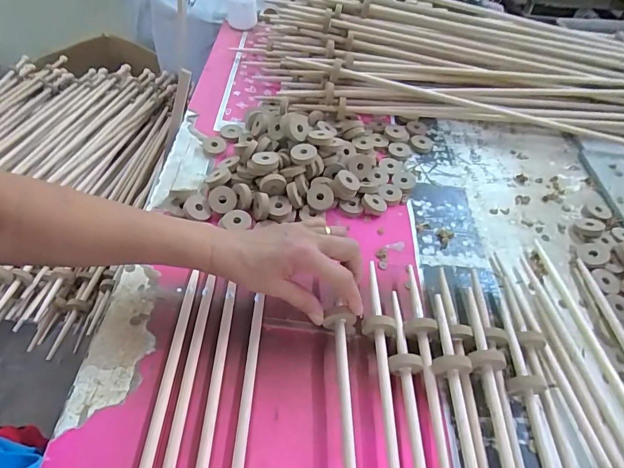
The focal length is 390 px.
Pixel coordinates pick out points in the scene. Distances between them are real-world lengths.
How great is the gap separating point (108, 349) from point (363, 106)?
49.9 centimetres

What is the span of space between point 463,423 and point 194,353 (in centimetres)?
26.3

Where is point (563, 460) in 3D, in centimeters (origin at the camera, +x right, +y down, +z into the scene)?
(23.0, 20.7, 36.0)

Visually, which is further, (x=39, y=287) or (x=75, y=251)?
(x=39, y=287)

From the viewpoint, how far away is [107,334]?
38.7cm

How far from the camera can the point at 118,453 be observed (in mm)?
324

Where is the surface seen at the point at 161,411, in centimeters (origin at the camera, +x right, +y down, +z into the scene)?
(-13.8, 16.3, 35.0)

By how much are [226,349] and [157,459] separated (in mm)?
108

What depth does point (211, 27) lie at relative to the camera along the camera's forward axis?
2.927ft

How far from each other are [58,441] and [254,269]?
0.218m

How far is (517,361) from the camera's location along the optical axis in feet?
1.279

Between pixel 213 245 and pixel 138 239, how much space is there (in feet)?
0.215

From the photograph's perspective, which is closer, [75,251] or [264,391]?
[75,251]

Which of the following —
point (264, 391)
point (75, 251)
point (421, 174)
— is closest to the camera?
point (75, 251)

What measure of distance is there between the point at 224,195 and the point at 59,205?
0.655 feet

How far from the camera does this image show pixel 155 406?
1.157ft

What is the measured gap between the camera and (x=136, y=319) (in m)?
0.400

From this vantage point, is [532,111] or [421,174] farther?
[532,111]

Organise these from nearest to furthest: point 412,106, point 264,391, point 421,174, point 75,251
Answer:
point 75,251 < point 264,391 < point 421,174 < point 412,106

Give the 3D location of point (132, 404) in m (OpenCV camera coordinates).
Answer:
(-0.164, 0.156, 0.349)

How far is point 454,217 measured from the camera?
54.2 cm

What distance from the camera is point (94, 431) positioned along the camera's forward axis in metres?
0.331

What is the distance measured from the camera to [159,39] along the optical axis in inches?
37.37
